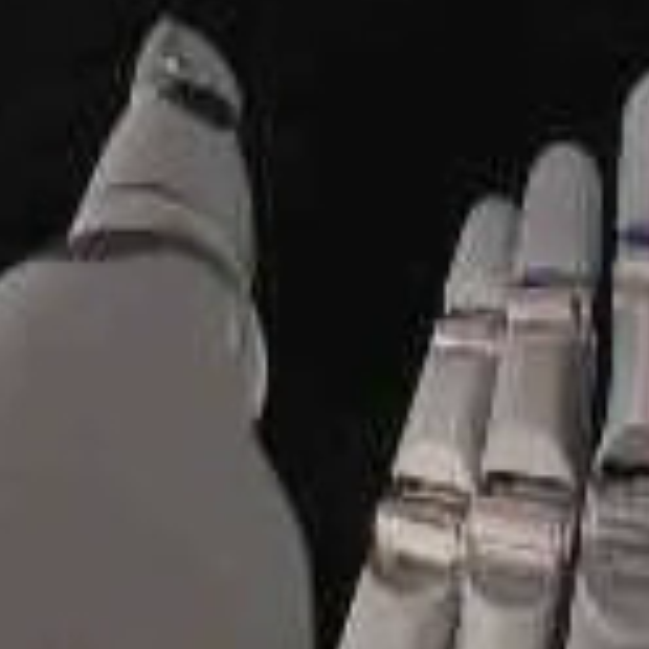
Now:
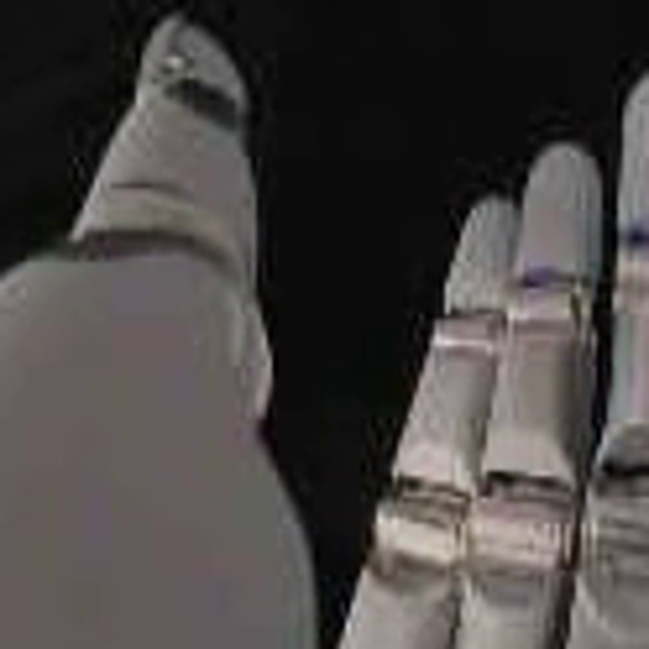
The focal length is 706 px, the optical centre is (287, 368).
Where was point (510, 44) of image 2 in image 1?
[536, 52]
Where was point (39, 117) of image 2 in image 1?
[56, 120]
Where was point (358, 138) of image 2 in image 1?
[381, 146]
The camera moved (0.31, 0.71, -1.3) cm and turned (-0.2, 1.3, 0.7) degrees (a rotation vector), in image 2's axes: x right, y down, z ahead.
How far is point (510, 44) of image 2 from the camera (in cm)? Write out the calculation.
Same point in image 1: (536, 52)
Lens distortion: too large to triangulate
Depth ≈ 69.1 cm
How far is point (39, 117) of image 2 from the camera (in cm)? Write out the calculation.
Same point in image 1: (56, 120)
Lens distortion: too large to triangulate
Depth ≈ 90.6 cm
